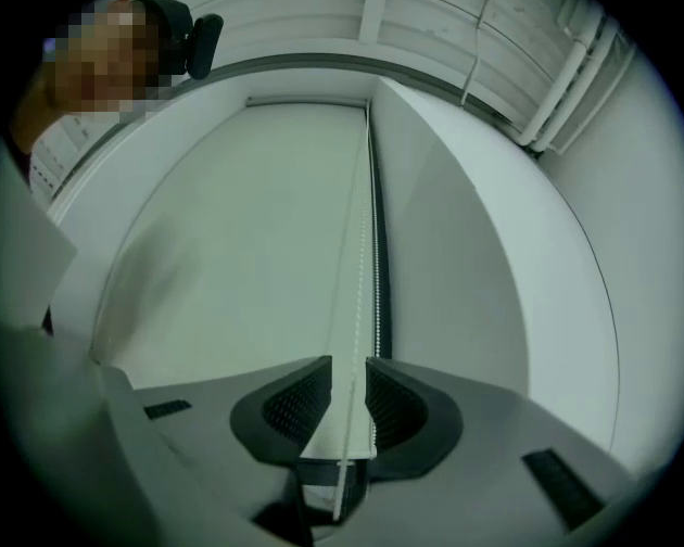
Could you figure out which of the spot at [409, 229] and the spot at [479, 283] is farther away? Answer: spot at [409, 229]
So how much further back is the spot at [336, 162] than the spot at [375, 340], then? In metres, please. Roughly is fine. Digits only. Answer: 0.17
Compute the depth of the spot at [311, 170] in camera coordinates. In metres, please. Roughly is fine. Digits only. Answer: 0.42
